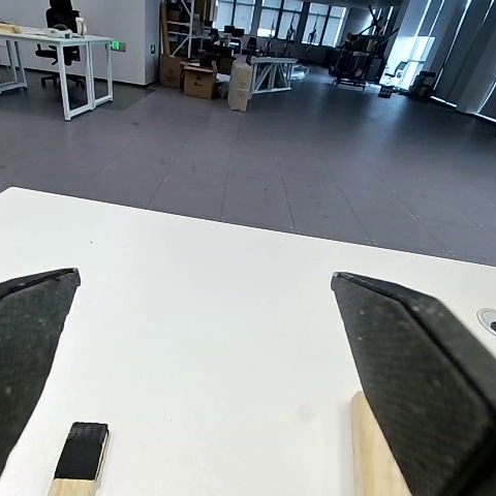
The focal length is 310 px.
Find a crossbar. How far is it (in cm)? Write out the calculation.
Location: (81, 454)
Opposite edges: (60, 455), (101, 465)
Size in the image = √((101 − 60)² + (465 − 455)²) = 42 px
Physical size ≈ 2.7 cm
Depth = focal length × physical size ÷ size in the image = 310 × 2.7 ÷ 42 = 19.9 cm
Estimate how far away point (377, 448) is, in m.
0.22
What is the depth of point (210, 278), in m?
0.38
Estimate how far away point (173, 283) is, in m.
0.36
